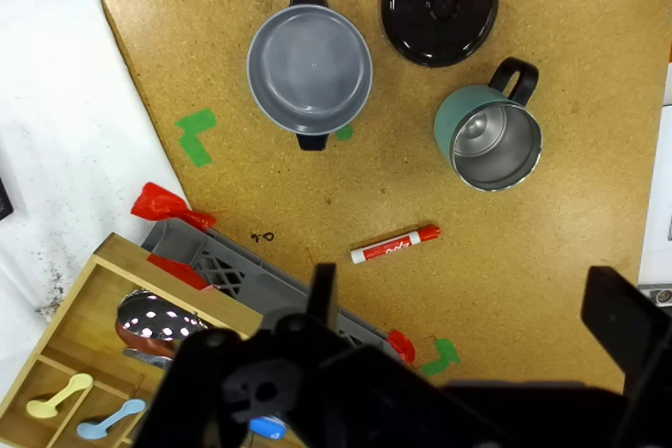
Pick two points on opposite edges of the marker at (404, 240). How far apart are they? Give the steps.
Physical size ≈ 12.1 cm
Edges: (352, 257), (439, 229)
Size in pixels = sqrt((439 - 352)^2 + (257 - 229)^2) = 91 px
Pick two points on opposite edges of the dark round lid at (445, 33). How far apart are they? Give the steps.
Physical size ≈ 10.6 cm
Edges: (386, 33), (488, 33)
Size in pixels = 488 - 386 = 102 px
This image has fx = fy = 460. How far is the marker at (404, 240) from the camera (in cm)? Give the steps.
Distance = focal length * physical size / size in pixels = 460 * 12.1 / 91 = 61.2 cm
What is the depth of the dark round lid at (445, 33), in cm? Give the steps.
Distance = focal length * physical size / size in pixels = 460 * 10.6 / 102 = 47.8 cm
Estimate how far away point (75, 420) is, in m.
0.599
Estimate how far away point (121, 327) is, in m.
0.507
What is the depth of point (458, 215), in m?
0.599
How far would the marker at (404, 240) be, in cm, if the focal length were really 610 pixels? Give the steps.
Distance = focal length * physical size / size in pixels = 610 * 12.1 / 91 = 81.1 cm
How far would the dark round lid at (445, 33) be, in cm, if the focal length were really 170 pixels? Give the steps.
Distance = focal length * physical size / size in pixels = 170 * 10.6 / 102 = 17.7 cm
